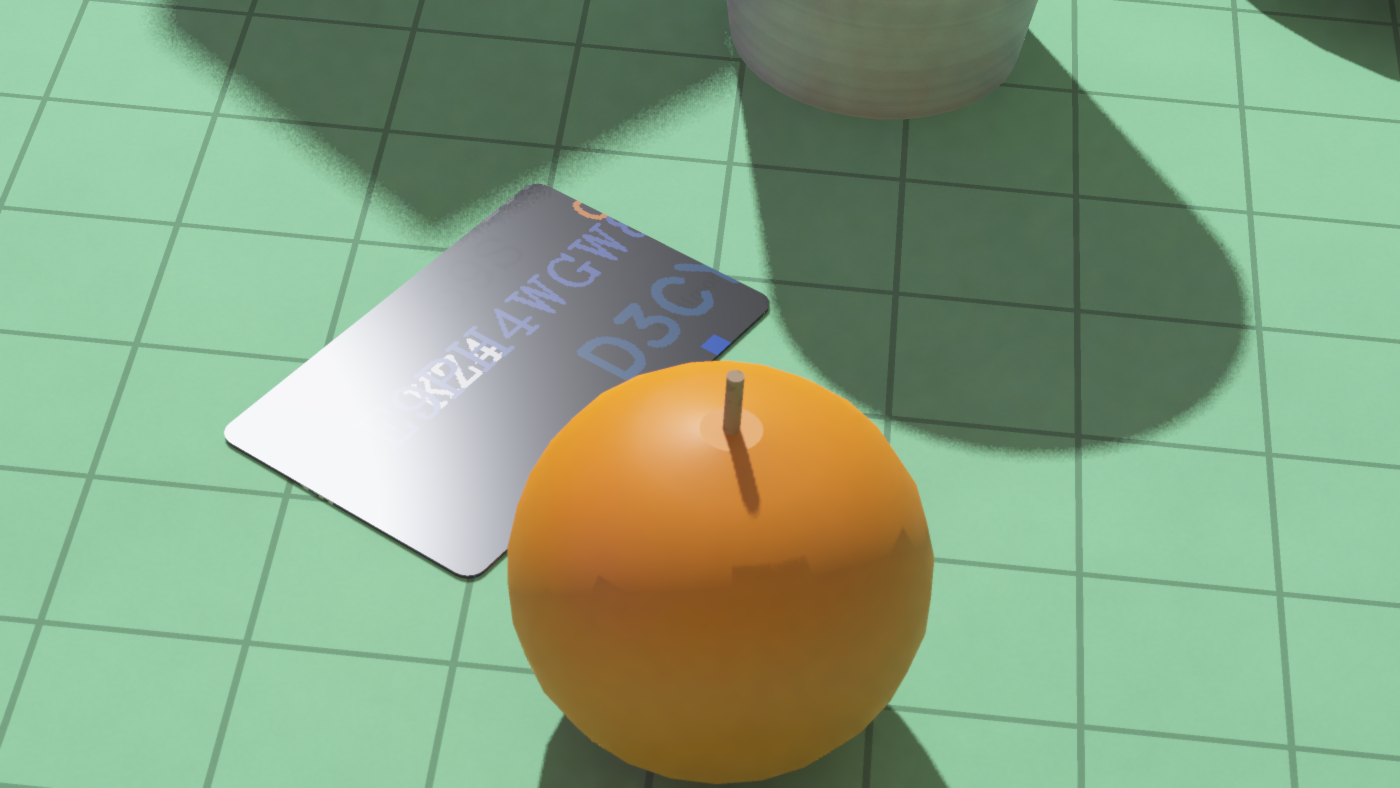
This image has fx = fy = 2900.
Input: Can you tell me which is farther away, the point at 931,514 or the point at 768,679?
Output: the point at 931,514
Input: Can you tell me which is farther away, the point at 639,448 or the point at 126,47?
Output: the point at 126,47
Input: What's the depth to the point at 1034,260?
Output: 52.6 cm
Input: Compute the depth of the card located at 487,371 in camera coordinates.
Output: 49.6 cm
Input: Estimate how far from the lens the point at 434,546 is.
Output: 46.5 cm
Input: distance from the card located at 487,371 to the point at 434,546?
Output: 4.2 cm
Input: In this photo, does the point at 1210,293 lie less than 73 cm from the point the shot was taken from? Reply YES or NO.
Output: YES
